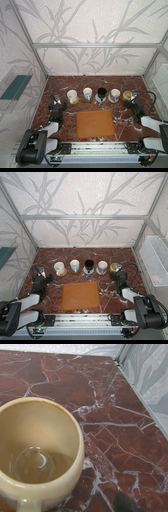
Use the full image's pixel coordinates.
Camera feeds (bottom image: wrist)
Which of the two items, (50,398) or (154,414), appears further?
(154,414)

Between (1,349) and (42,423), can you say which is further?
(1,349)

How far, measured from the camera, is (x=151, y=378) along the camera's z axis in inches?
16.82

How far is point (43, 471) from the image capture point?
0.581 feet

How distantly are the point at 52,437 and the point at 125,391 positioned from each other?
25.9 cm

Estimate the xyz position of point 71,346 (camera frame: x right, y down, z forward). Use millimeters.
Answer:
(-45, -255, 432)

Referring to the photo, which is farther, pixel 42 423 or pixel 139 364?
pixel 139 364

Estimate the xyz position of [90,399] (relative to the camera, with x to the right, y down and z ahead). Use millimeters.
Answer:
(12, -60, 309)

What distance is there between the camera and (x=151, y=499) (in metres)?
0.223

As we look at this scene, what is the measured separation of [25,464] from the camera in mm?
175

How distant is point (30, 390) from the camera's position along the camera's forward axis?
0.270 metres

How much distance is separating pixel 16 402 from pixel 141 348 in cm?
45.3

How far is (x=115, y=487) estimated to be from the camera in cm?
21.3

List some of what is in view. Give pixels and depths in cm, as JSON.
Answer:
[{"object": "cream cup", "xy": [33, 442], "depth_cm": 17.5}]

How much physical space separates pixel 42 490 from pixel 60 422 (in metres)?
0.073

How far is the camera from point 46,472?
0.178 meters

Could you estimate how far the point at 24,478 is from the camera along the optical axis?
16.4 centimetres

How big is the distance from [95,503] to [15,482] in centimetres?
13.5
